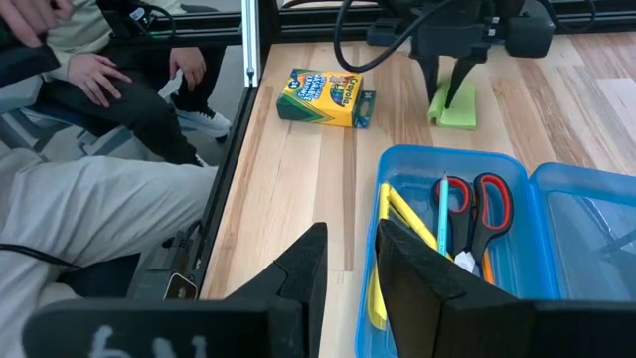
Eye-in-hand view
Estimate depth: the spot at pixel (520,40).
roughly 313 mm
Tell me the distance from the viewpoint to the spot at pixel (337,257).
roughly 309 mm
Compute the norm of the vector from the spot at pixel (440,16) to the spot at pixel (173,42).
roughly 443 mm
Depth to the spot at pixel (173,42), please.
roughly 545 mm
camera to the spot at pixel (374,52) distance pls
roughly 492 mm
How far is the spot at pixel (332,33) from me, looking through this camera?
roughly 507 mm
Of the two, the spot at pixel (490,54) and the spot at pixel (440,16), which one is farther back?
the spot at pixel (490,54)
